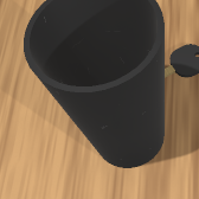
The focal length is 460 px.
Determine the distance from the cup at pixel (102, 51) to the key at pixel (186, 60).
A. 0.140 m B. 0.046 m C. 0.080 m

C.

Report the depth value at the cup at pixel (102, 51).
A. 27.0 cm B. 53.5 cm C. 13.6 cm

A.

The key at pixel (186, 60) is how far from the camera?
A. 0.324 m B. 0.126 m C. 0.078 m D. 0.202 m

A.

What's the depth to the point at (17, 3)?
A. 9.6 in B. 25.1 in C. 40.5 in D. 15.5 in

D.

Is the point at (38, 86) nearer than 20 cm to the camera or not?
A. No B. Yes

A.

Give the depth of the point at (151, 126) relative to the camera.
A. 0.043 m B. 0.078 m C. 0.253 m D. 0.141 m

C.

